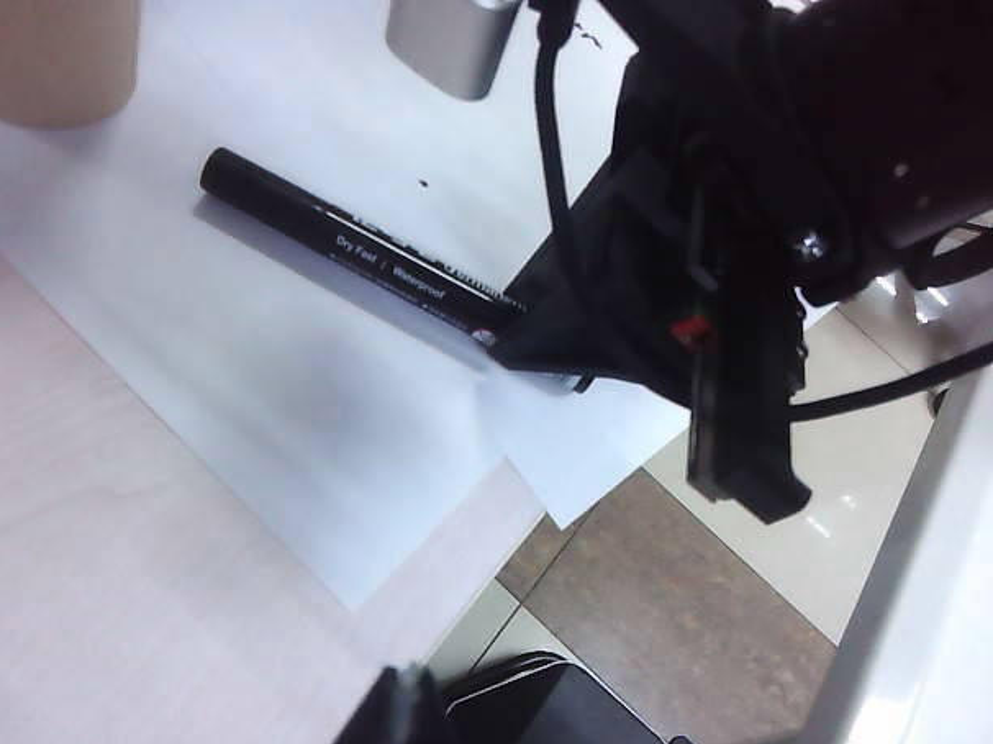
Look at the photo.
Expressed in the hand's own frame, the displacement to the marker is 3.7 centimeters to the left, 0.7 centimeters up and 16.1 centimeters forward.
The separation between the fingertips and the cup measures 19.8 centimeters.
